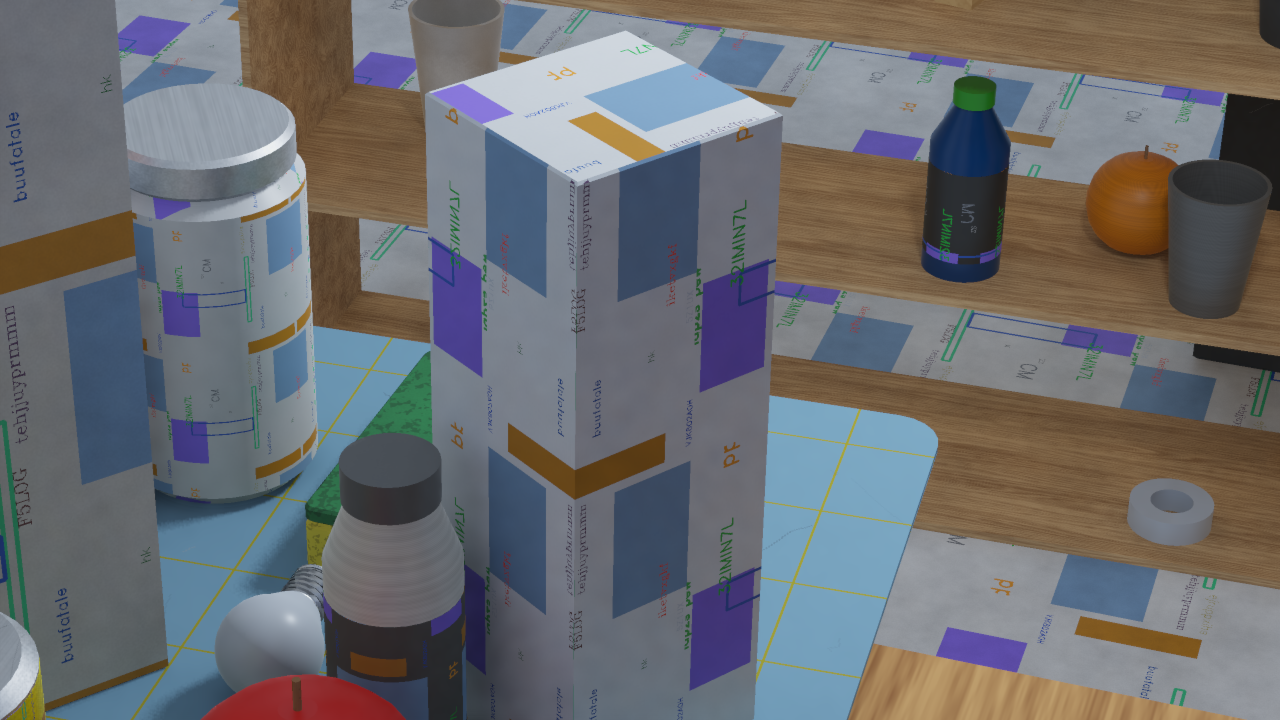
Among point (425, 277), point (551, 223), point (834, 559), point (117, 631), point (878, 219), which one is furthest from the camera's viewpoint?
point (425, 277)

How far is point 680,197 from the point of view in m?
0.805

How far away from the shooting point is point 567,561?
0.843 meters

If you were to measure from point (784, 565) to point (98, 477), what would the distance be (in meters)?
0.245

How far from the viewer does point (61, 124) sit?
2.732 feet

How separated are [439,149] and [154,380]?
0.215 meters

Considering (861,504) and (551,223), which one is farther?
(861,504)

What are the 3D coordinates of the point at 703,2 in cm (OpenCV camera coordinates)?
(4.4, -25.0, 203.2)

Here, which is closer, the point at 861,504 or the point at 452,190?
the point at 452,190

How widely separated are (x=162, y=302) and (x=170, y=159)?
53 mm

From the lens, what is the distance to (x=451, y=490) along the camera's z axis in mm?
885

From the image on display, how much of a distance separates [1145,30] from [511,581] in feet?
4.041

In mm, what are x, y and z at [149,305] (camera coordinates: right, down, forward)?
(-167, -19, 985)

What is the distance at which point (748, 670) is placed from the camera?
2.999ft

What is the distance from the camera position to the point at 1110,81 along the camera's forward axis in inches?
112.58

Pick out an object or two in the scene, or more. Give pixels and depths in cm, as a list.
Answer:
- jar [222,290]: 97.9 cm
- bottle [396,580]: 84.9 cm

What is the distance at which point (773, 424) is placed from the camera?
3.548 ft

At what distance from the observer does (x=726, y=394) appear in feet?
2.795
